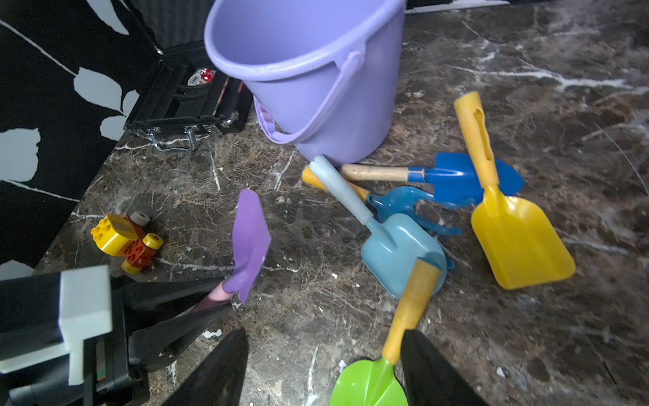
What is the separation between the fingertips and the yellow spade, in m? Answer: 0.254 metres
